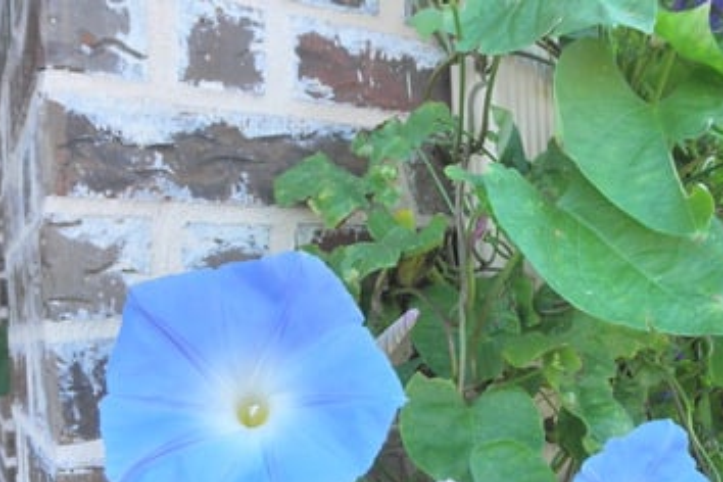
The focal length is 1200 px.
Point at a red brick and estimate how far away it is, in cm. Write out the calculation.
Position in the image: (178, 156)
Edges: (47, 156), (350, 156)
Span in pixels = 350 − 47 = 303 px
Physical span ≈ 13.6 cm
Distance = focal length × physical span ÷ span in pixels = 1200 × 13.6 ÷ 303 = 53.9 cm
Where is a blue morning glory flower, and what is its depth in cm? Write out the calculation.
Position in the image: (246, 397)
Edges: (107, 454), (376, 346)
Span in pixels = √((376 − 107)² + (454 − 346)²) = 290 px
Physical span ≈ 10.9 cm
Distance = focal length × physical span ÷ span in pixels = 1200 × 10.9 ÷ 290 = 45.1 cm
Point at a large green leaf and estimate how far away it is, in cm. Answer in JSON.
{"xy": [619, 260], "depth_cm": 48.8}
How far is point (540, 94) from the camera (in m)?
0.640
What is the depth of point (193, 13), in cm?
54.4
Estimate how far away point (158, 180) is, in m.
0.537
